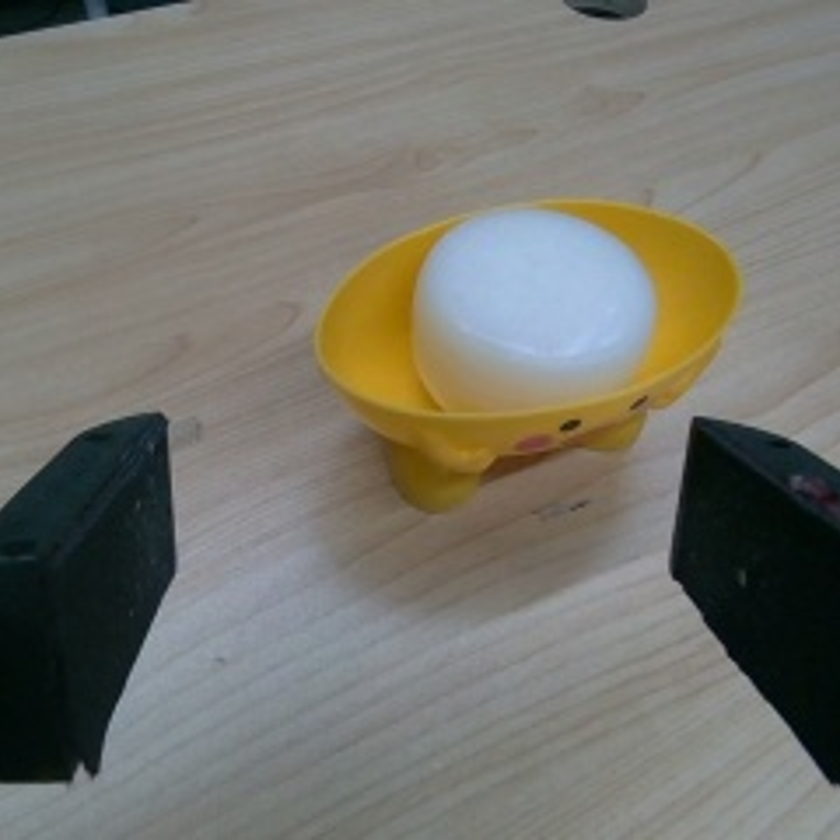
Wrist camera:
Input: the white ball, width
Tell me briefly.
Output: Looks like 0.064 m.
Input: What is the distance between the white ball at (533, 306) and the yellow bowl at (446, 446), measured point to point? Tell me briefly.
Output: Straight line: 0.042 m.
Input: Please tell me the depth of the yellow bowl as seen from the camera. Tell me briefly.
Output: 0.196 m or so.
